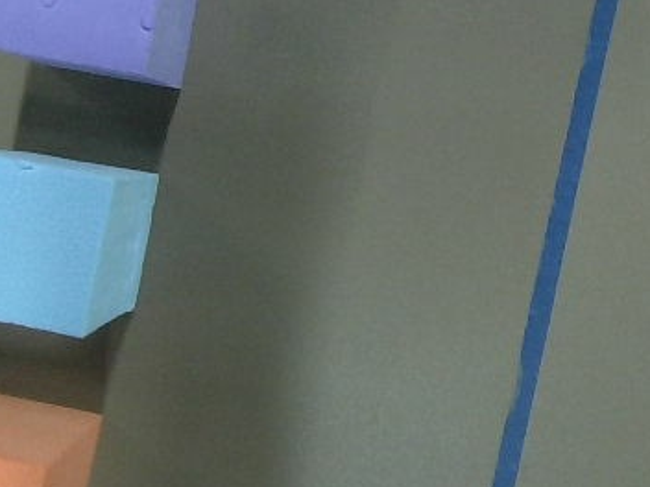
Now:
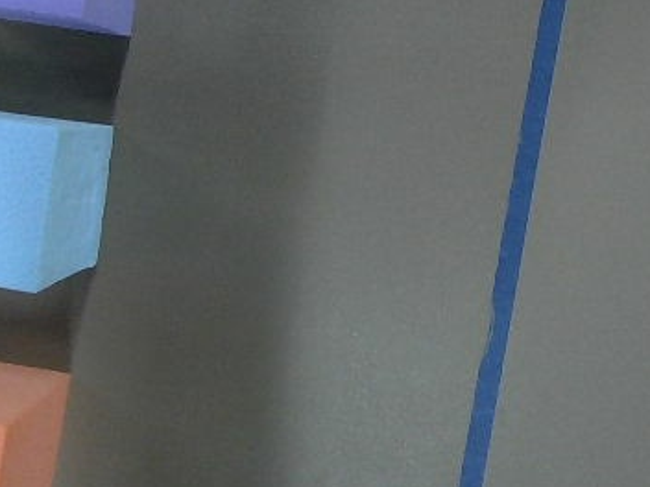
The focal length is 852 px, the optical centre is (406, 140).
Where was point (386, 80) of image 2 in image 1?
[426, 141]
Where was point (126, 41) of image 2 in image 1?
[176, 93]
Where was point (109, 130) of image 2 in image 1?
[155, 177]
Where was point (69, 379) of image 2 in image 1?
[101, 420]
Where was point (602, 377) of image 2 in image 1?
[626, 442]
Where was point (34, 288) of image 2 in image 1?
[81, 333]
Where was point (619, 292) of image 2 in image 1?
[645, 358]
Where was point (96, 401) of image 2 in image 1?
[127, 444]
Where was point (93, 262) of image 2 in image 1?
[131, 306]
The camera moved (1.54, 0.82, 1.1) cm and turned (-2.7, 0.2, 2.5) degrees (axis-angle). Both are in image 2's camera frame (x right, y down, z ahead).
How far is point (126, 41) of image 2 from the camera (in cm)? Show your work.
Match in image 1: (176, 93)
Lens distortion: small
With the camera's turn undone = (176, 93) rotated by (2.7, -0.2, -2.5) degrees = (169, 63)
Shift in x = 169 - 126 = 43 px
Pixels from centre = 169 - 406 = -237 px
Depth = (focal length * move right - pixels from centre * move ahead) / shift = (852 * 1.54 - (-237) * 1.1) / 43 = (1312.08 - (-260.7)) / 43 = 1572.78 / 43 = 36.6 cm
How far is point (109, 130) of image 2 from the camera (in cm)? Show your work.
Match in image 1: (155, 177)
Lens distortion: small
With the camera's turn undone = (155, 177) rotated by (2.7, -0.2, -2.5) degrees = (153, 148)
Shift in x = 153 - 109 = 44 px
Pixels from centre = 153 - 406 = -253 px
Depth = (focal length * move right - pixels from centre * move ahead) / shift = (852 * 1.54 - (-253) * 1.1) / 44 = (1312.08 - (-278.3)) / 44 = 1590.38 / 44 = 36.1 cm
